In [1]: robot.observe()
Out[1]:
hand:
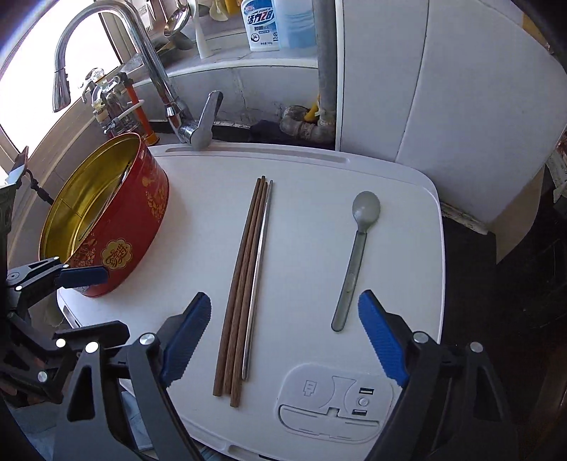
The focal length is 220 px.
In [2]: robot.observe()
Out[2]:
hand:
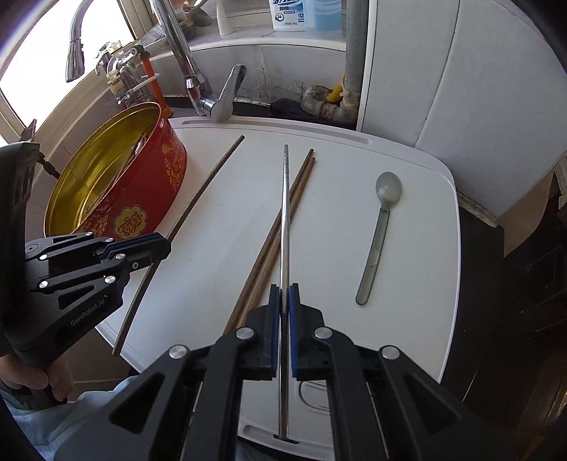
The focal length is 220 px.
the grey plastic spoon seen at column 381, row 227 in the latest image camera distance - 206 millimetres
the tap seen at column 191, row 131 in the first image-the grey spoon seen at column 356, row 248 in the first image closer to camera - the grey spoon
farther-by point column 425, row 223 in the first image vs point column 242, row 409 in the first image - 68 millimetres
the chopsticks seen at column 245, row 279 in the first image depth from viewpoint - 207 millimetres
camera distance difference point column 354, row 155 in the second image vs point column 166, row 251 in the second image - 96 millimetres
